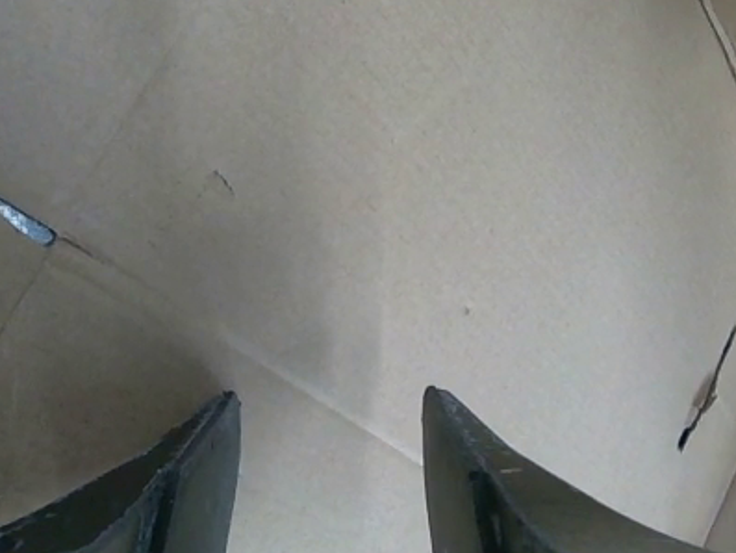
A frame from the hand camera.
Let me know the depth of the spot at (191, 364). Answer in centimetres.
14.1 cm.
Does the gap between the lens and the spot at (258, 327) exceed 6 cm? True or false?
True.
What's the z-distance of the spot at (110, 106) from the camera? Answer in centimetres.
12.4 cm.
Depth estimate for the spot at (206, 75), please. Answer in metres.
0.135 m.
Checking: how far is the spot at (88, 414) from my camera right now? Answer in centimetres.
12.8 cm.
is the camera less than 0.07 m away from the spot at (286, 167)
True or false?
False.
